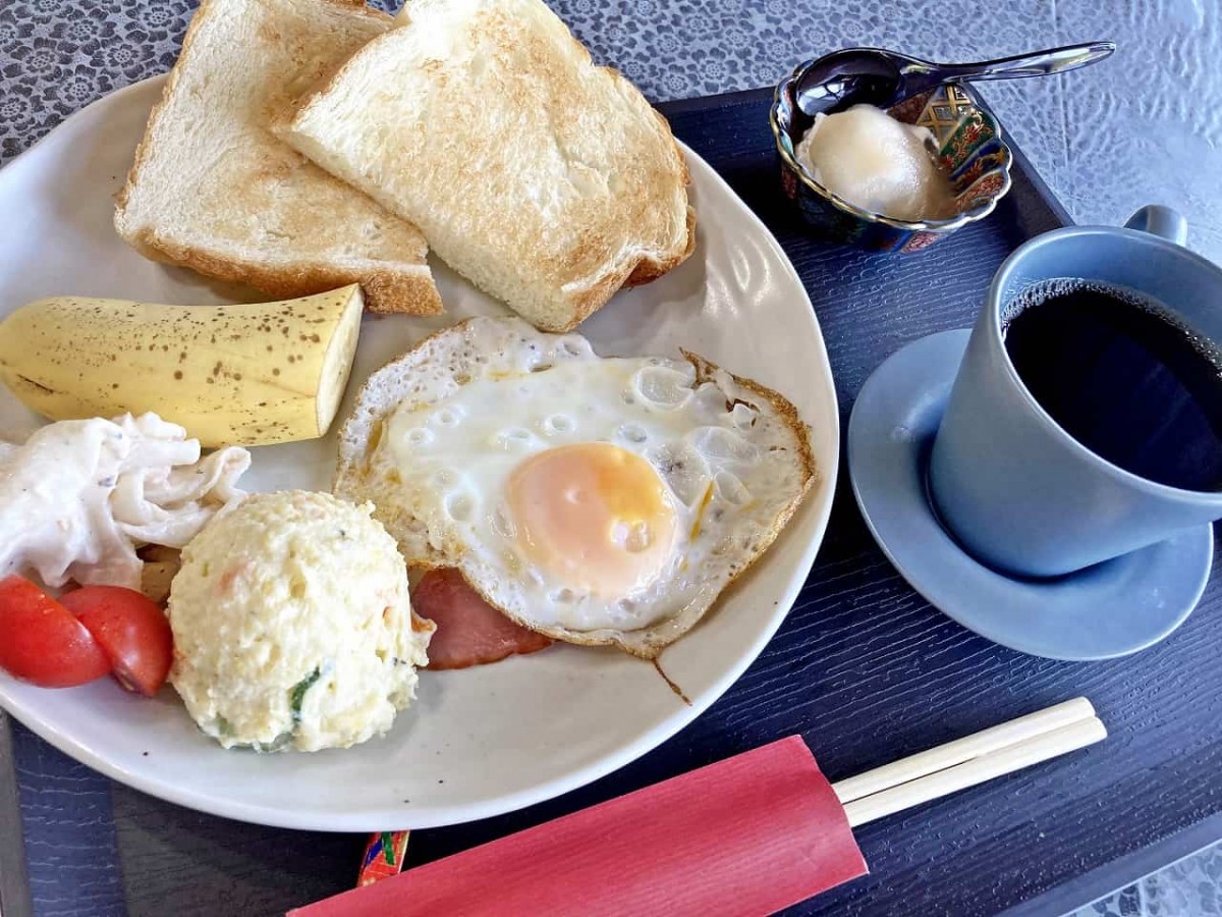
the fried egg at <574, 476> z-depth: 349 millimeters
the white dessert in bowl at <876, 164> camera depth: 408 millimeters
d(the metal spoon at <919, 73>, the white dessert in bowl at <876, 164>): 48 millimeters
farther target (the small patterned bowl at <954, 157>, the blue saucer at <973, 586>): the small patterned bowl
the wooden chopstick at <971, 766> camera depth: 319 millimeters
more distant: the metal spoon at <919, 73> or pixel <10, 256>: the metal spoon at <919, 73>
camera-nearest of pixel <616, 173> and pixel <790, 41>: pixel <616, 173>
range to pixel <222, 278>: 377 millimeters
